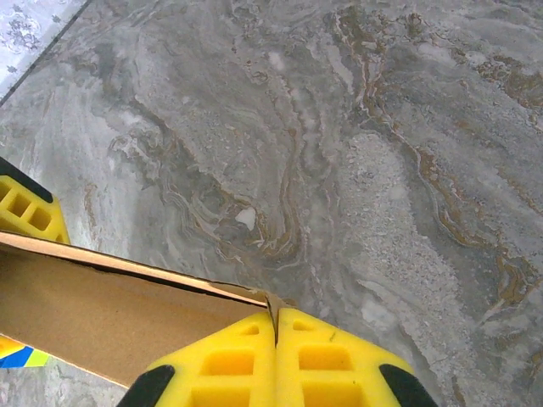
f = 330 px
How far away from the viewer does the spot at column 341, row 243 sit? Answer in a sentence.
The spot at column 341, row 243 lies at roughly 25.6 centimetres from the camera.

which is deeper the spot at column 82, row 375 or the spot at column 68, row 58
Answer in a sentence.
Between the spot at column 82, row 375 and the spot at column 68, row 58, the object deeper in the scene is the spot at column 68, row 58.

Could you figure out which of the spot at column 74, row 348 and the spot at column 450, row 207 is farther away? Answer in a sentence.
Of the spot at column 74, row 348 and the spot at column 450, row 207, the camera is farther from the spot at column 450, row 207.

